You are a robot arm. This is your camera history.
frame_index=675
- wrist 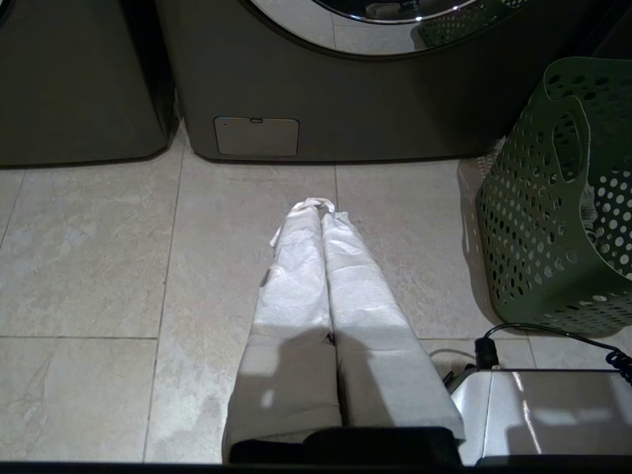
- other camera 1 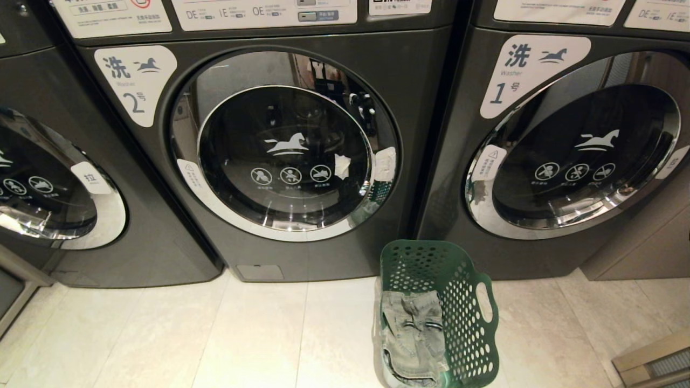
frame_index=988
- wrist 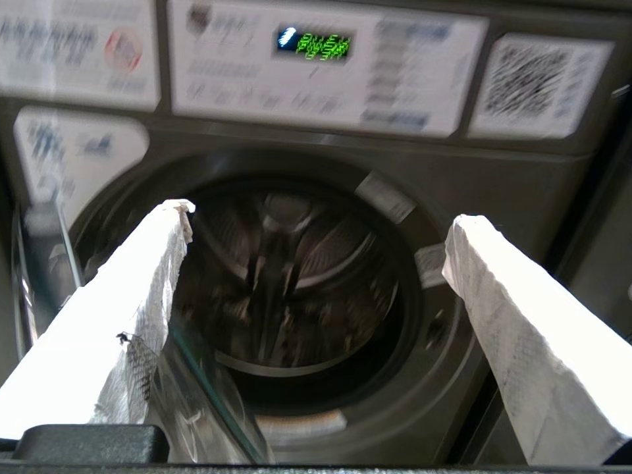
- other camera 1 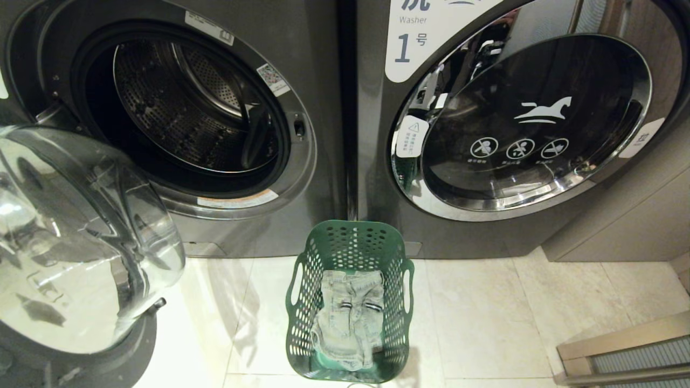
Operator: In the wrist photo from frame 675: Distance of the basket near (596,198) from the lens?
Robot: Roughly 86.2 centimeters.
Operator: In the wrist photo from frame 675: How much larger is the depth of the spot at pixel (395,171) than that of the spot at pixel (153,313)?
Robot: It's 19.8 centimeters deeper.
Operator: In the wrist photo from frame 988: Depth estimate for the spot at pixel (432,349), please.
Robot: I'd estimate 63.6 centimeters.
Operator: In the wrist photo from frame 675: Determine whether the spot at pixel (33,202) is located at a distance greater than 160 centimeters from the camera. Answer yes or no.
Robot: No
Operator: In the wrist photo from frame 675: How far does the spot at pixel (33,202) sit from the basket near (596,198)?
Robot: Close to 111.3 centimeters.
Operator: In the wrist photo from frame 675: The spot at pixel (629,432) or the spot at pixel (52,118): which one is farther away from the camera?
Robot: Farther: the spot at pixel (52,118)
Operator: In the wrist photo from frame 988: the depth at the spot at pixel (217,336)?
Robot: About 60.1 centimeters.
